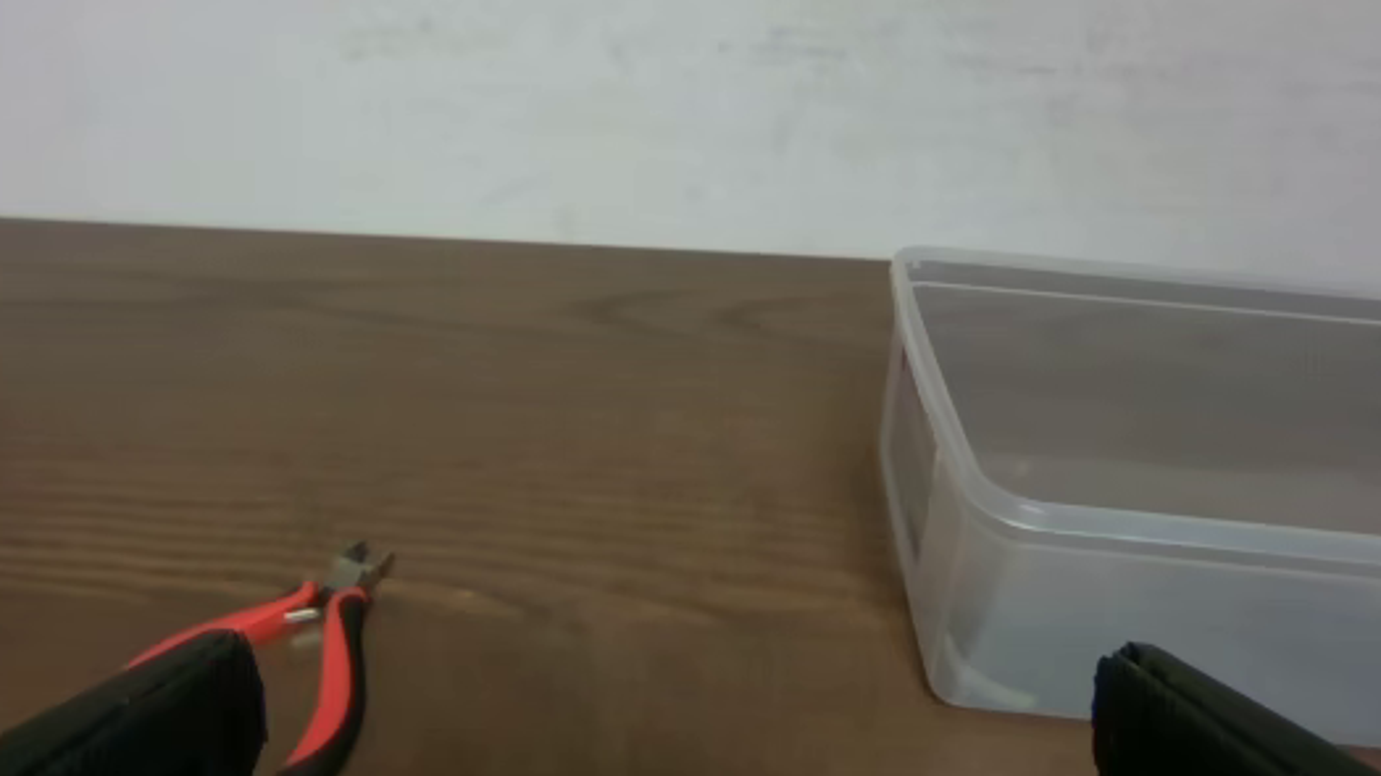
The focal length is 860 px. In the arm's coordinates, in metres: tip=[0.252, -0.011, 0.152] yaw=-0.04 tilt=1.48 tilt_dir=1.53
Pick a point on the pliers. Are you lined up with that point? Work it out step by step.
Pliers: pixel (340, 595)
Going straight down, the gripper lands: below the picture
Offset right in the picture ≈ -0.116 m
Offset up in the picture ≈ 0.162 m
Picture right, in the arm's axes = (cos(yaw), sin(yaw)) = (cos(-0.04), sin(-0.04)) = (0.999, -0.040)
Picture up, in the arm's axes = (-sin(yaw), cos(yaw)) = (0.040, 0.999)
Move = offset right × picture right + offset up × picture up = -0.116 × (0.999, -0.040) + 0.162 × (0.040, 0.999) = (-0.109, 0.166) m
Target = tip + move = (0.252, -0.011) + (-0.109, 0.166) = (0.143, 0.155) m
Distance to move = √((-0.109)² + 0.166²) = 0.199 m
Lined up (within 0.02 m)? 0.199 ≥ 0.02, so no
